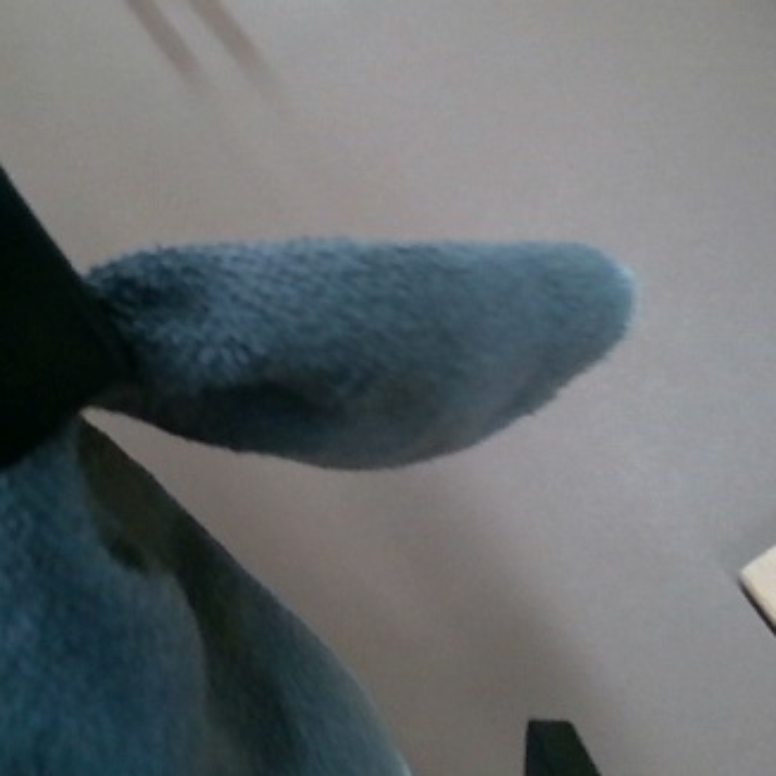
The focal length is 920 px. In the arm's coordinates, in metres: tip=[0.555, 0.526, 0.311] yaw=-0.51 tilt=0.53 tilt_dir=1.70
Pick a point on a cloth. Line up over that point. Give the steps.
Cloth: pixel (179, 734)
Going straight down, the gripper lands at: (264, 736)
Gap right in the picture ~ 0.006 m, ignoring height (the point only appears left of the landing spot because of the viewpoint)
Gap up in the picture ~ 0.002 m
Picture right, in the arm's axes = (cos(yaw), sin(yaw)) = (cos(-0.51), sin(-0.51)) = (0.873, -0.488)
Picture up, in the arm's axes = (-sin(yaw), cos(yaw)) = (0.488, 0.873)
Move = gap right * picture right + gap up * picture up = 0.006 * (0.873, -0.488) + 0.002 * (0.488, 0.873) = (0.006, -0.001) m
Goal = tip + move = (0.555, 0.526) + (0.006, -0.001) = (0.561, 0.525) m
Distance to move = sqrt(0.006**2 + (-0.001)**2) = 0.006 m
Already lined up (within 0.02 m)? 0.006 < 0.02, so yes
